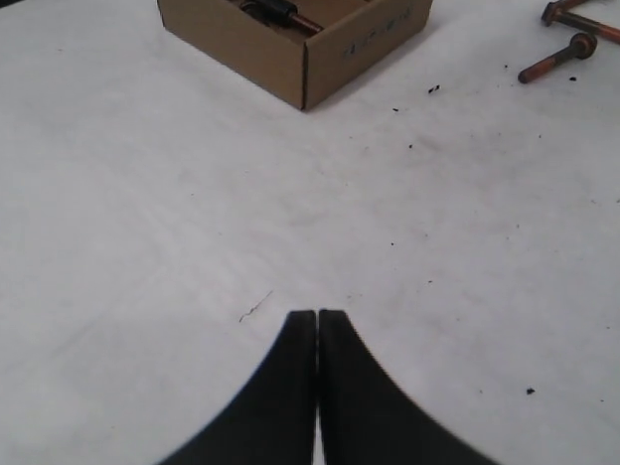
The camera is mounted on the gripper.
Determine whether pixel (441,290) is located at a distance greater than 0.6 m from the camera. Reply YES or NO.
NO.
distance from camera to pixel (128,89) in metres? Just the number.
0.338
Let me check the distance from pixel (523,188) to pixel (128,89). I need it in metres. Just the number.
0.267
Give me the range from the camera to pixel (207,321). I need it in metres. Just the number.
0.237
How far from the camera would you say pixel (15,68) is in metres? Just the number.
0.347
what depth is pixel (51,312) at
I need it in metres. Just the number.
0.238
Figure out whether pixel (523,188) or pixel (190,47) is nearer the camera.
pixel (523,188)
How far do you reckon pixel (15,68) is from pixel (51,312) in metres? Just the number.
0.208
